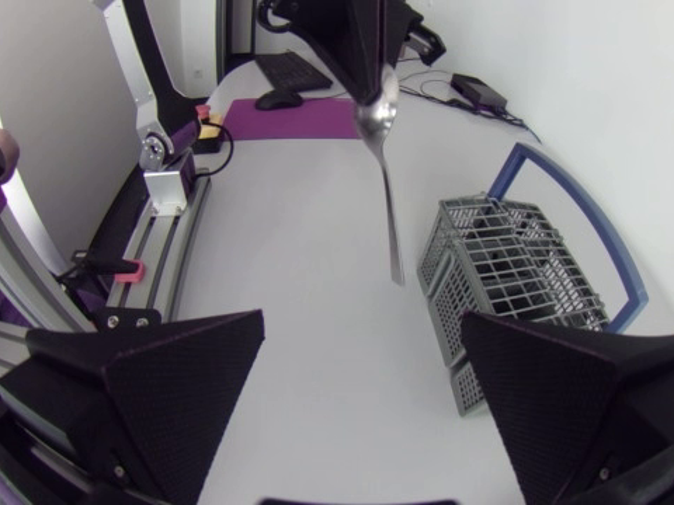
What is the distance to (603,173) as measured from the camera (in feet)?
1.925

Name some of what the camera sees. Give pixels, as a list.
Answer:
- silver metal spoon (382, 169)

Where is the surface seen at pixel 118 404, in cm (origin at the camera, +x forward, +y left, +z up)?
(4.5, 4.2, -2.9)

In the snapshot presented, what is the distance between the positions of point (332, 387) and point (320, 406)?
23 mm

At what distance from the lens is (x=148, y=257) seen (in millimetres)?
351

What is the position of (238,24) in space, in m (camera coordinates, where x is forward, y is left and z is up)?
(3.311, 1.405, 2.994)

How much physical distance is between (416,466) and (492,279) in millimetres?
197

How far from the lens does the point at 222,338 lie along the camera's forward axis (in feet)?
0.283

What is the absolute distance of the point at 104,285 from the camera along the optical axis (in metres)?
0.342

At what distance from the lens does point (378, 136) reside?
135 mm

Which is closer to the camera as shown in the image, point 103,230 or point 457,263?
point 457,263

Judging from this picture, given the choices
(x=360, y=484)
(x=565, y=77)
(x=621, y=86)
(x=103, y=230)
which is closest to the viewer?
(x=360, y=484)

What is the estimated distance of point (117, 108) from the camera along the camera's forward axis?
1.348 metres

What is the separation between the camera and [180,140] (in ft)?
1.157

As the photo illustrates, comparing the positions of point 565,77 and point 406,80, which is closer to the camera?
point 565,77

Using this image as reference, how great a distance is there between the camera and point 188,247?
40.1 centimetres

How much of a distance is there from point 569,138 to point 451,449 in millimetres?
868

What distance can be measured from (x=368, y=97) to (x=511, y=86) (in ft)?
3.671
